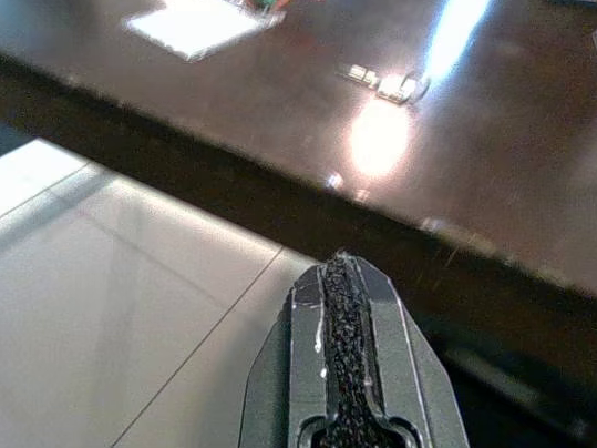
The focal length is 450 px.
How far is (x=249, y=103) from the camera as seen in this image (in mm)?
255

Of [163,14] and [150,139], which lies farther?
[163,14]

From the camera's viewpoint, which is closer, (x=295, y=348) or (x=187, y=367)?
(x=295, y=348)

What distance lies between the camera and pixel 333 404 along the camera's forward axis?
2.66 inches

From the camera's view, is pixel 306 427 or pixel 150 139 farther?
pixel 150 139

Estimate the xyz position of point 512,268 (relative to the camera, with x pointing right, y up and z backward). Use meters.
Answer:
(0.097, -0.020, -0.206)

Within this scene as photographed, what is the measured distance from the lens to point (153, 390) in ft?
2.69

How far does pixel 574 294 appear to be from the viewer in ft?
0.66

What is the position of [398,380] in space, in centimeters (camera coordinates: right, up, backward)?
(1.5, -2.4, -6.9)

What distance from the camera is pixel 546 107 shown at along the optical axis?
323 millimetres

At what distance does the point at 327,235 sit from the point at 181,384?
2.325 feet

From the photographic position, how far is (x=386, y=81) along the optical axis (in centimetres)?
30.5

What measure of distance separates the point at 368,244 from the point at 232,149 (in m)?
0.08

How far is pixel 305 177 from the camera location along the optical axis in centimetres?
22.0

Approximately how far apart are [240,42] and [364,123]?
0.11 m

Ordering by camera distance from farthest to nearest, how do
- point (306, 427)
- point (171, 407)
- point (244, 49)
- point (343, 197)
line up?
1. point (171, 407)
2. point (244, 49)
3. point (343, 197)
4. point (306, 427)

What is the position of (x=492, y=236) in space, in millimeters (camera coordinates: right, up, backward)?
(92, -6, -215)

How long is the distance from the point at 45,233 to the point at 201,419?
55.8 centimetres

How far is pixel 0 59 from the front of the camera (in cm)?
24.5

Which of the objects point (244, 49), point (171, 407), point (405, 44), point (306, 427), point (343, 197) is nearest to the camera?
point (306, 427)

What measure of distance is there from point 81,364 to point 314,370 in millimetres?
889

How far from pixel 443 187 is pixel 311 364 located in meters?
0.18

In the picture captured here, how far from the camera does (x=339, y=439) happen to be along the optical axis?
6.4 centimetres
